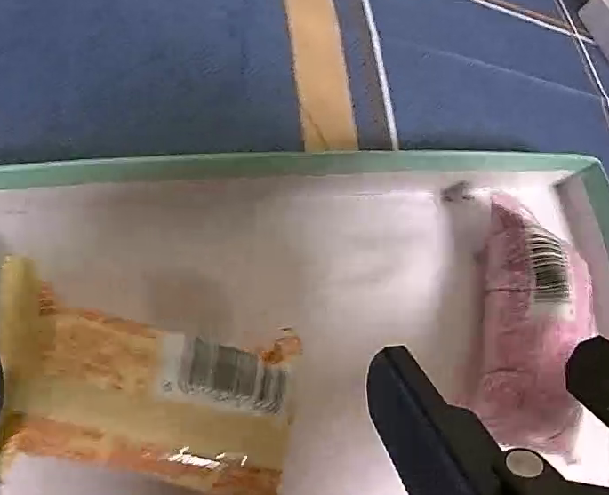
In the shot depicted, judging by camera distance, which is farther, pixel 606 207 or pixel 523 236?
pixel 606 207

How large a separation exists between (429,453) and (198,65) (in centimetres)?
18.6

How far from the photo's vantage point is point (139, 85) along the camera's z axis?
20.7cm

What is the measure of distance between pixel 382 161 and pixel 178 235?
8.4cm

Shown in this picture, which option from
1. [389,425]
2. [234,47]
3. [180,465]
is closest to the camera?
[389,425]

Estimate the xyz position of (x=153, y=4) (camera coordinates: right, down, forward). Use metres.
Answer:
(-0.065, -0.110, 0.223)

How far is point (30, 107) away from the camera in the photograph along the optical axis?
0.610ft

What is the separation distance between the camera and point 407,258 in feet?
0.739

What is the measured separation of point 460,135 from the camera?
265mm

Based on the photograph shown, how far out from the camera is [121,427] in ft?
0.417

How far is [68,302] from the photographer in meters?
0.168

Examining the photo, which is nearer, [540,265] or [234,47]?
[540,265]

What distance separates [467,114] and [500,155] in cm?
5.3

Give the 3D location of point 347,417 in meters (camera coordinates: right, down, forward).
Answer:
(0.017, 0.062, 0.195)

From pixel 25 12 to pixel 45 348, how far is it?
15.6 centimetres

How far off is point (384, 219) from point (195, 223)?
7.9 centimetres

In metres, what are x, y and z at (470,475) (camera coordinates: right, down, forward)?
(0.028, 0.035, 0.078)

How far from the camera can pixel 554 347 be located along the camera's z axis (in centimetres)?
19.5

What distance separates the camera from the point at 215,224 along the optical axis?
7.71 inches

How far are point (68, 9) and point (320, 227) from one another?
144mm

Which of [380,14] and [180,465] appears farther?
[380,14]

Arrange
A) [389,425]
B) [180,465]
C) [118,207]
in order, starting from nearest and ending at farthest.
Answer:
[389,425], [180,465], [118,207]

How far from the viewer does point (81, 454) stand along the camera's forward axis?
0.414 ft
